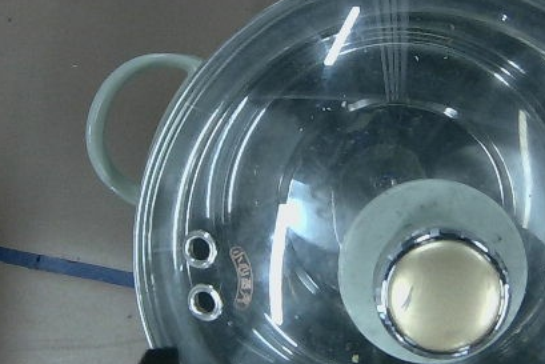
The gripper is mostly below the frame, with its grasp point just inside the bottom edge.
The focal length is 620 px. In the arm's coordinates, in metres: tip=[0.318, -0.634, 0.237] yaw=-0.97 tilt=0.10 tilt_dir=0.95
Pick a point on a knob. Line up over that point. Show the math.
Knob: pixel (444, 290)
Where the gripper would land: (359, 298)
Gap right in the picture ≈ 0.028 m
Gap up in the picture ≈ 0.007 m
Picture right, in the arm's axes = (cos(yaw), sin(yaw)) = (cos(-0.97), sin(-0.97)) = (0.565, -0.825)
Picture up, in the arm's axes = (-sin(yaw), cos(yaw)) = (0.825, 0.565)
Move = gap right × picture right + gap up × picture up = 0.028 × (0.565, -0.825) + 0.007 × (0.825, 0.565) = (0.022, -0.019) m
Target = tip + move = (0.318, -0.634) + (0.022, -0.019) = (0.340, -0.653) m
Distance to move = √(0.022² + (-0.019)²) = 0.029 m
Lined up already (within 0.02 m)? 0.029 ≥ 0.02, so no
